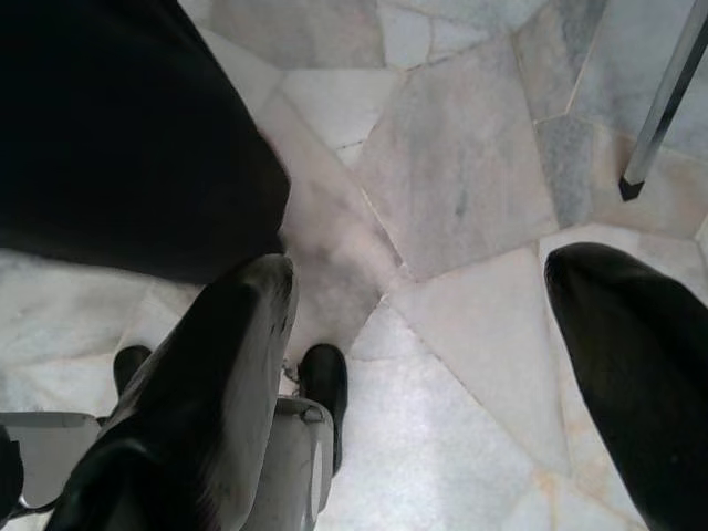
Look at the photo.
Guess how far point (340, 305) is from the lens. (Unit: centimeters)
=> I'd estimate 62.7 cm.
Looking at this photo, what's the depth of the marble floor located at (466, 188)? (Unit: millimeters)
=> It's about 634 mm away.
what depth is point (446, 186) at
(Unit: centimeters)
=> About 63.3 cm from the camera.
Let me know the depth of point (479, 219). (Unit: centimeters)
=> The camera is 63.5 cm from point (479, 219).
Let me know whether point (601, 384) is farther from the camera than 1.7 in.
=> Yes.
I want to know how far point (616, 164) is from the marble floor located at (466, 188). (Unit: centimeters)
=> 22.3 cm
